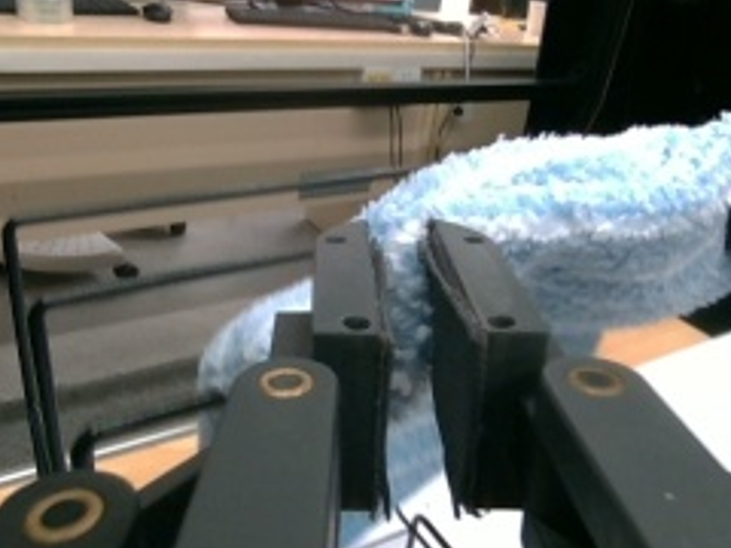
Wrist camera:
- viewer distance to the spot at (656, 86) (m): 1.6
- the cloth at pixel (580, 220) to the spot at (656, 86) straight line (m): 1.6
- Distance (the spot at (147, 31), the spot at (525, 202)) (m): 1.4
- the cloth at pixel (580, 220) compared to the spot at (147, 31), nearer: cloth at pixel (580, 220)
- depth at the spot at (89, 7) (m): 1.4
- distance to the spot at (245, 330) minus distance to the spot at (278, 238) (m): -2.1
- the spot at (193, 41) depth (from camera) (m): 1.3
